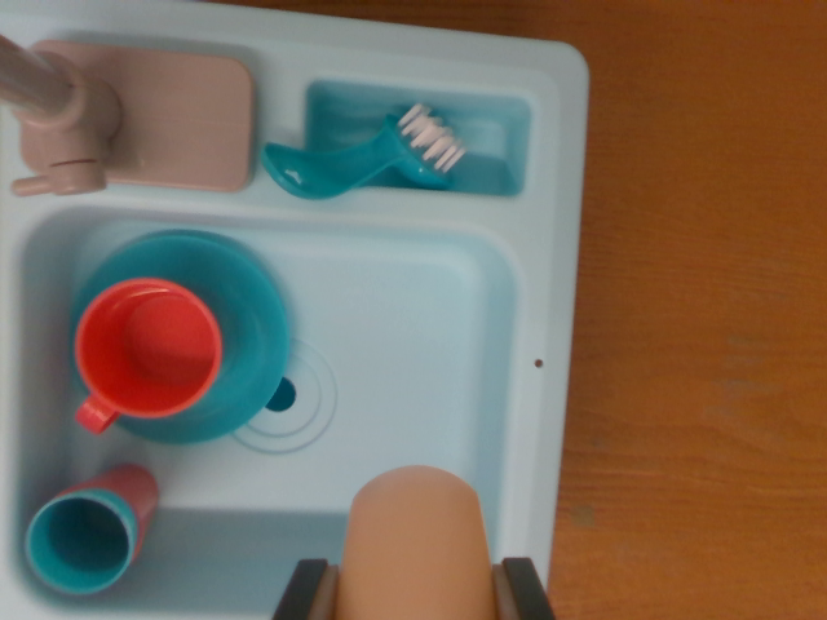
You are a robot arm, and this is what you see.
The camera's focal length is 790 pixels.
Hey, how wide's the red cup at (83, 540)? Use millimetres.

approx. 42 mm

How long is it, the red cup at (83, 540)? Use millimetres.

approx. 61 mm

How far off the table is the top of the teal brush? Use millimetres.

approx. 116 mm

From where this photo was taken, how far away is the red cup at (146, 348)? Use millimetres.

approx. 373 mm

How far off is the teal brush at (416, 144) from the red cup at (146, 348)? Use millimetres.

approx. 160 mm

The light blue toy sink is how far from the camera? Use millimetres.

approx. 390 mm

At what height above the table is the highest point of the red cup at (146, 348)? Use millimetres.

approx. 83 mm

